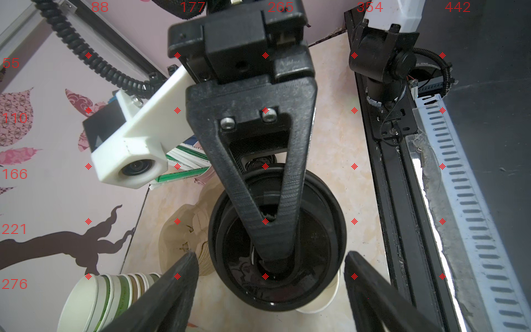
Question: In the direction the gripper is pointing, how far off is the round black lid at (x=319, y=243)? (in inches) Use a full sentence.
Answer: Counting only the direction the gripper points, the round black lid at (x=319, y=243) is ahead of the jaw tips by 0.5 inches.

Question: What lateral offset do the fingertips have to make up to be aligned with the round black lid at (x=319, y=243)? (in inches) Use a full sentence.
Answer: To be in line with the round black lid at (x=319, y=243), the fingertips should slide 1.2 inches right.

